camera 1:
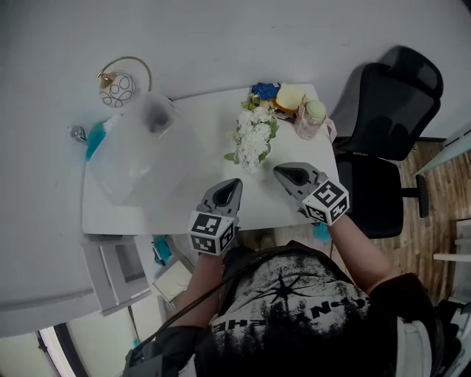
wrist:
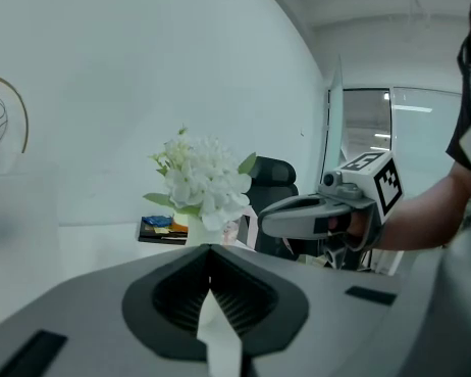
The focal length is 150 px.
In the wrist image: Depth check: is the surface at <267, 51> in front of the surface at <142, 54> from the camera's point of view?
no
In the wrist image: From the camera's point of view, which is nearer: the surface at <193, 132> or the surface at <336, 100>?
the surface at <193, 132>
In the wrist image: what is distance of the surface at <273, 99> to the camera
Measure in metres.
about 0.917m
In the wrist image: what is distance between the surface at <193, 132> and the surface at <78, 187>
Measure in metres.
about 0.460m
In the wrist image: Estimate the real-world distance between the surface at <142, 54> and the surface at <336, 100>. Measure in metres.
about 2.148m
